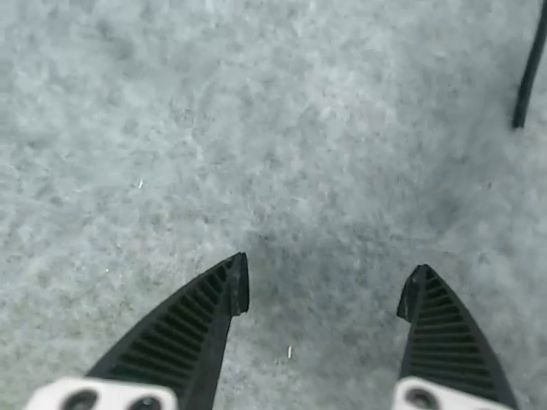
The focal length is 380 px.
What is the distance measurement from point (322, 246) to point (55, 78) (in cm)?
10.4

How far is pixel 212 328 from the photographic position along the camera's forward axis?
9.6 cm

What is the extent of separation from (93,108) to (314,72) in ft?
0.242

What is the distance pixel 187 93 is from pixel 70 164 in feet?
0.146

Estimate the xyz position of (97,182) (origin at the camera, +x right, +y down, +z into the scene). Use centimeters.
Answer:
(-6.0, -0.7, 12.7)

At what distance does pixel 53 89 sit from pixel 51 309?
0.072 metres

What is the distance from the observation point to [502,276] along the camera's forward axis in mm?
142

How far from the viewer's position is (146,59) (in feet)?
0.415

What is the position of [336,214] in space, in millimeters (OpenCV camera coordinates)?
(19, 3, 135)

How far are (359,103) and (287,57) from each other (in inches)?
1.15

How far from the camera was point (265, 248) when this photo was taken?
0.133 meters

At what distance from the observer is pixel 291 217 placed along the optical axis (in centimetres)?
13.3

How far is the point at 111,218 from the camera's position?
0.128 metres

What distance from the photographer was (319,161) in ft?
0.438

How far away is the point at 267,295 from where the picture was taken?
0.134 metres

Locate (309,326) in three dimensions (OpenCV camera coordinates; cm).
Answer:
(1.0, 4.3, 13.6)

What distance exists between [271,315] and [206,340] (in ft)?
0.147

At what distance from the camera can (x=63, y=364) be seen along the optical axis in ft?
0.421
